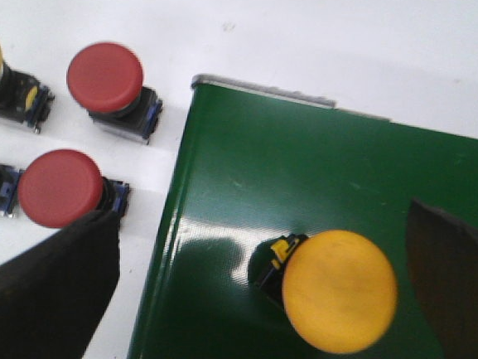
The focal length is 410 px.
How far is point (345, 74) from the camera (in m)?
0.310
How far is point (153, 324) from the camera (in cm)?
19.2
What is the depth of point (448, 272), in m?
0.094
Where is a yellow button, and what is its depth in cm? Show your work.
Position in the image: (340, 292)
Opposite edges: (282, 291), (397, 291)
Apparent span = 397 - 282 = 115 px
Physical span ≈ 3.7 cm
Depth = focal length * physical span / apparent span = 410 * 3.7 / 115 = 13.2 cm
